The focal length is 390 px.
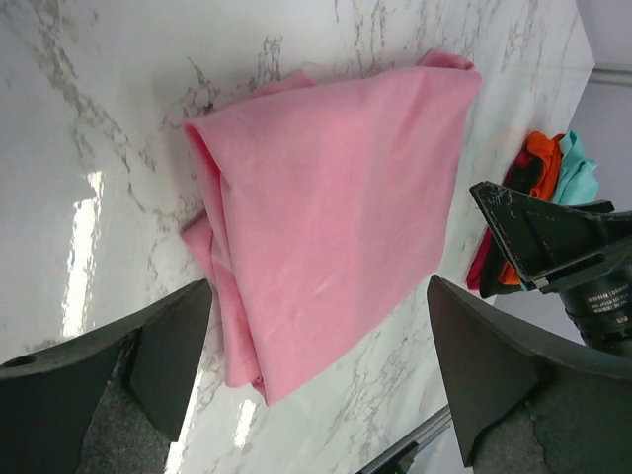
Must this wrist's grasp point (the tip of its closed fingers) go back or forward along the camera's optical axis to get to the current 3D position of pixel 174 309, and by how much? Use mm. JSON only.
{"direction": "back", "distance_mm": 38}

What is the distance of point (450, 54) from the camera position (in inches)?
12.38

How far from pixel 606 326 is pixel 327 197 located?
0.250 metres

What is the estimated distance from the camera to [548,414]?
0.229ft

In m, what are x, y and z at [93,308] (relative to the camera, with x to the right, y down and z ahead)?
(-0.114, 0.035, 0.192)

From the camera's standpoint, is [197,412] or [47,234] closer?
[47,234]

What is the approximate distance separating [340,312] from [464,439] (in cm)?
17.8

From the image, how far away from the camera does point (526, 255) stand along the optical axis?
0.972ft

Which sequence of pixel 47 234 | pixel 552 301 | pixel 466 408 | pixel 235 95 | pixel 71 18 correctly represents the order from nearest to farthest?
1. pixel 466 408
2. pixel 71 18
3. pixel 47 234
4. pixel 235 95
5. pixel 552 301

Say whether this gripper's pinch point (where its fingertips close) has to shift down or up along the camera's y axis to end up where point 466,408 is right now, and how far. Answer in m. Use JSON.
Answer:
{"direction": "down", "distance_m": 0.030}

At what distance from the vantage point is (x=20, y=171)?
0.151m

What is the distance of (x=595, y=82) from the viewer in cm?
71.5

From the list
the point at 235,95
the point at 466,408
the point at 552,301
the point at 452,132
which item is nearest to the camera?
the point at 466,408

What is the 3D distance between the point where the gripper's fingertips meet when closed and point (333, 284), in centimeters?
12.1

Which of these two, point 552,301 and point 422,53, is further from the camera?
point 552,301

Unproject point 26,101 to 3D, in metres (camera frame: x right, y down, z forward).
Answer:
(-0.111, -0.052, 0.144)

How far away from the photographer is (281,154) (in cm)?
19.8

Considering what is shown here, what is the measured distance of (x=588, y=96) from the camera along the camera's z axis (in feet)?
2.389

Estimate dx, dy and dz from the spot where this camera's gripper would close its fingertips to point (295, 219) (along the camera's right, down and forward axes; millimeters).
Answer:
(-13, -29, 72)

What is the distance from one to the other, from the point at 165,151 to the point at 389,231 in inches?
7.10

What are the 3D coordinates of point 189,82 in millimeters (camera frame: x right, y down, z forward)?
(-64, -75, 185)

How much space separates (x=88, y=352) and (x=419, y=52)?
0.307 m

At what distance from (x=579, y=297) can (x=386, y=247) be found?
0.527 feet

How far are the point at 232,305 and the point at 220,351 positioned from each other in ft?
0.188

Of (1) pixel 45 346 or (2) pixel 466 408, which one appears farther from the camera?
(1) pixel 45 346

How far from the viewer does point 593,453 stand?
6.2 cm

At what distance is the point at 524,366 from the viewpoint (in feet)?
0.255
